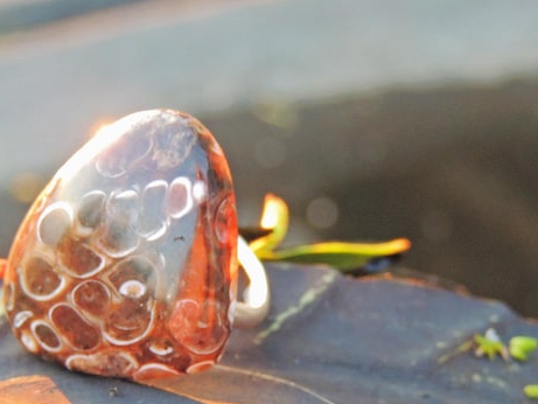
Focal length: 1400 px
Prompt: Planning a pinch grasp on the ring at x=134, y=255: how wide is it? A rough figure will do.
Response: 28 mm

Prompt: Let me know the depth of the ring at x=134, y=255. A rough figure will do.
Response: 148 mm

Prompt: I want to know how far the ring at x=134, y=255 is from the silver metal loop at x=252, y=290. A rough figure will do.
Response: 24 mm

